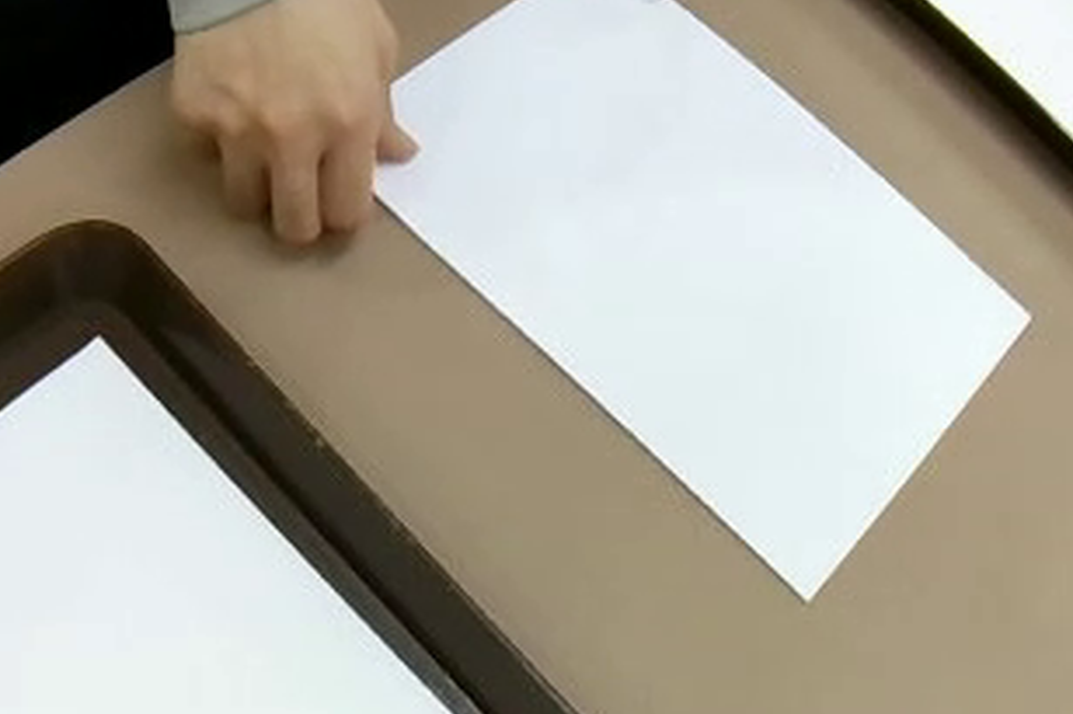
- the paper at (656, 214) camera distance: 56.5cm
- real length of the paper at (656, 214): 29.3cm
